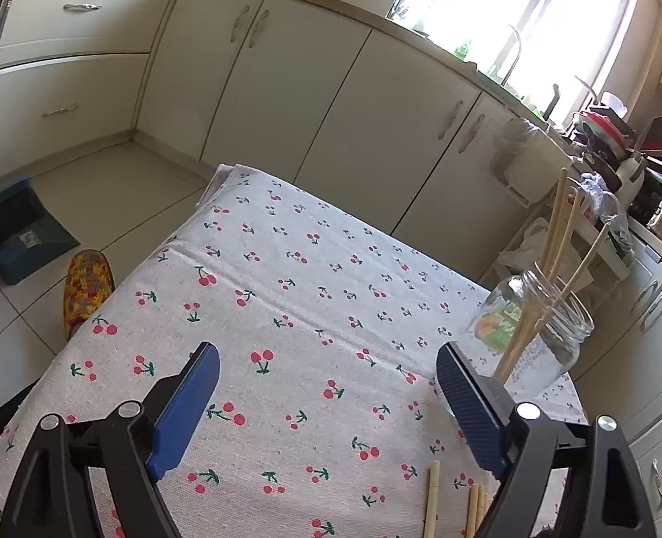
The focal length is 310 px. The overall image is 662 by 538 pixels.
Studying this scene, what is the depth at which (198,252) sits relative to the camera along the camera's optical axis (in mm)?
210

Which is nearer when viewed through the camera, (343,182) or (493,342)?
(493,342)

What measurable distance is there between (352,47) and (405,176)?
440 millimetres

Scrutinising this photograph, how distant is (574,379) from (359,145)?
42.09 inches

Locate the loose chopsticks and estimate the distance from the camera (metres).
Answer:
[430, 521], 0.130 metres

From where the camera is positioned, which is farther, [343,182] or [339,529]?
[343,182]

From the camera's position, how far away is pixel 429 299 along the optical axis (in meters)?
0.322

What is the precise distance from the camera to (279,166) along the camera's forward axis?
1.011 meters

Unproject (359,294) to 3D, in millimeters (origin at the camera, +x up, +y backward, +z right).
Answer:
(-22, -270, 24)

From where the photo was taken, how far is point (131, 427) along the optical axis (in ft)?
0.191

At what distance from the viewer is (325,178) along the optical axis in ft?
3.278

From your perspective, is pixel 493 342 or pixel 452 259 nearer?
pixel 493 342

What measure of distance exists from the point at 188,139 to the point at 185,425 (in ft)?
3.894

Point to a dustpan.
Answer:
(24, 232)

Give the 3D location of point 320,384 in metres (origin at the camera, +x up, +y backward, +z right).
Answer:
(-0.070, -0.180, -0.006)

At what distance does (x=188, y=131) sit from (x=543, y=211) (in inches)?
48.88

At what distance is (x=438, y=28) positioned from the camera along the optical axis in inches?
43.49

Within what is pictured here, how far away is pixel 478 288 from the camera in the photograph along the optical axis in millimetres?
402

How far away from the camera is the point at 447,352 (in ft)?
0.349

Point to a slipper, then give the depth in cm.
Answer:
(88, 288), 41.3 cm
